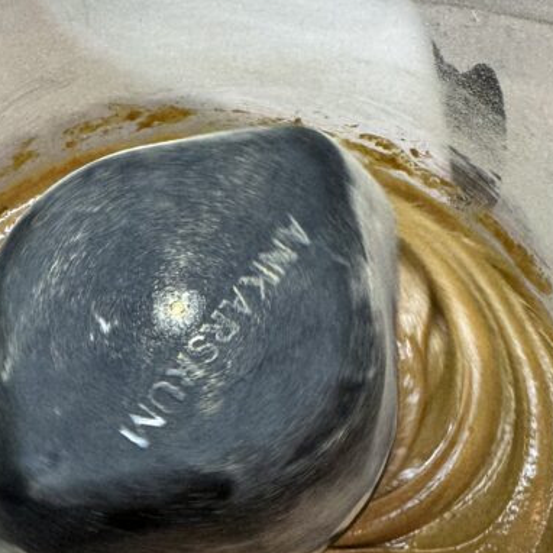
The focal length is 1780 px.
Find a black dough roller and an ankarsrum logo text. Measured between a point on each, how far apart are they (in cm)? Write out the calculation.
Black dough roller: at (180, 380), depth ≈ 32.4 cm
Ankarsrum logo text: at (217, 333), depth ≈ 32.3 cm
Offset in the image plane ≈ 1.1 cm
Depth offset = 32.4 - 32.3 = 0.1 cm
Total distance = √(offset in the image plane² + depth offset²) = √(1.1² + 0.1²) = 1.1 cm
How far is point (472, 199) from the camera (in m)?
0.512
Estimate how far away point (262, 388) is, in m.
0.327
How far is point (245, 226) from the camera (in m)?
0.331
